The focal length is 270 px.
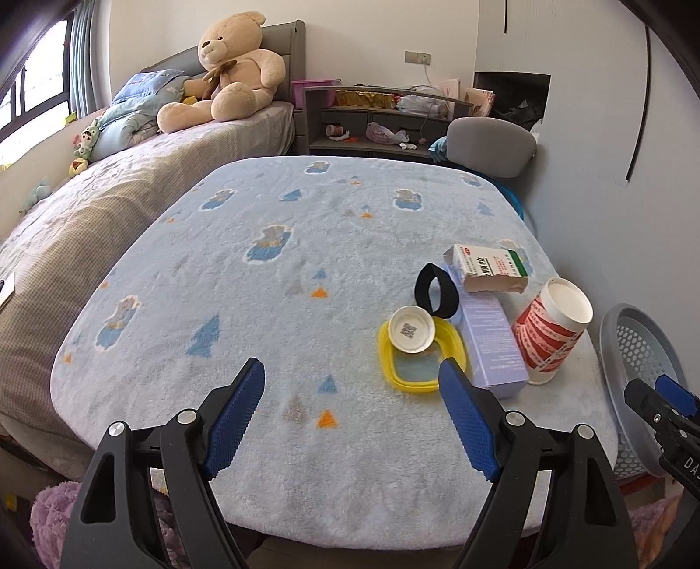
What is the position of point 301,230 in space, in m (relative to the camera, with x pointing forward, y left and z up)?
(0.357, 0.068, 0.093)

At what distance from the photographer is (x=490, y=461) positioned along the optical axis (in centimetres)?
6.1

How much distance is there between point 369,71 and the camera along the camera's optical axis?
1315 mm

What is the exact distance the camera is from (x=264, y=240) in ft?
1.122

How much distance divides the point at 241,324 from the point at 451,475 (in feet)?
0.735

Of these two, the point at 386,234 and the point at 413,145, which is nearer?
the point at 386,234

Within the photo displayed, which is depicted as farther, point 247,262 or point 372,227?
point 372,227

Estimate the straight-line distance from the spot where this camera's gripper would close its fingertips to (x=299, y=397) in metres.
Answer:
0.088

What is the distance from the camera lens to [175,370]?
20.3cm

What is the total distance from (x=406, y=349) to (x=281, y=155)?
1.393 metres

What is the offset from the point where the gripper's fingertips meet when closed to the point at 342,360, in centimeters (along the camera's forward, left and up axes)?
(9.2, 0.8, -1.7)

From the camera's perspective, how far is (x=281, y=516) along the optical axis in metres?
0.132

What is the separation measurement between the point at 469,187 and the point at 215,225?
499 mm

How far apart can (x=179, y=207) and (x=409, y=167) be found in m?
0.505

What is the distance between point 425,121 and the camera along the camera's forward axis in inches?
50.00

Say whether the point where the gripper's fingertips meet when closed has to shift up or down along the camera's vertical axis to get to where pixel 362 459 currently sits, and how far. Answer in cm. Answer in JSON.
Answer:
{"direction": "down", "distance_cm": 7.8}

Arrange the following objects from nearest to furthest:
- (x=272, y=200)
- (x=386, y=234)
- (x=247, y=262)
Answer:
(x=247, y=262), (x=386, y=234), (x=272, y=200)

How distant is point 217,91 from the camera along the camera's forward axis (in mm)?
1033

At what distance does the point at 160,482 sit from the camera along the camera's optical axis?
131mm

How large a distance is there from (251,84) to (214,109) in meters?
0.407

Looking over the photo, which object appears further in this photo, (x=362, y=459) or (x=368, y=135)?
(x=368, y=135)

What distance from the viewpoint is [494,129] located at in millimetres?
673

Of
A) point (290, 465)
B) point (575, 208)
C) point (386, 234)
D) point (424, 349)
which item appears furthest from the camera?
point (575, 208)

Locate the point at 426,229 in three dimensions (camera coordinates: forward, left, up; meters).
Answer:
(0.369, -0.108, 0.100)

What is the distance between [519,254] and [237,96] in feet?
3.752

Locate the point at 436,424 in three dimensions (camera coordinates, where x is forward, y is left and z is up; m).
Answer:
(0.183, -0.065, -0.096)

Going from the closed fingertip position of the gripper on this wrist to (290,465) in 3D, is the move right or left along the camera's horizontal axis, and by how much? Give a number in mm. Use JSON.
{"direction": "left", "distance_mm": 42}
